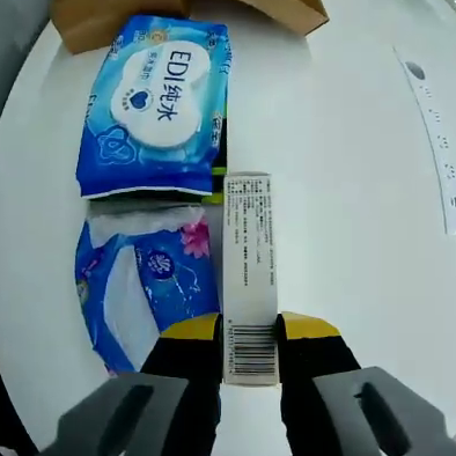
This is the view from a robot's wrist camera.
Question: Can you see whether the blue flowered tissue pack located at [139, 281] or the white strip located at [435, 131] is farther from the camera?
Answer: The white strip, I'd say.

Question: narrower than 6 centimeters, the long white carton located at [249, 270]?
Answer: Yes

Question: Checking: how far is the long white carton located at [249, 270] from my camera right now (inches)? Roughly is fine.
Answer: The depth is 5 inches.

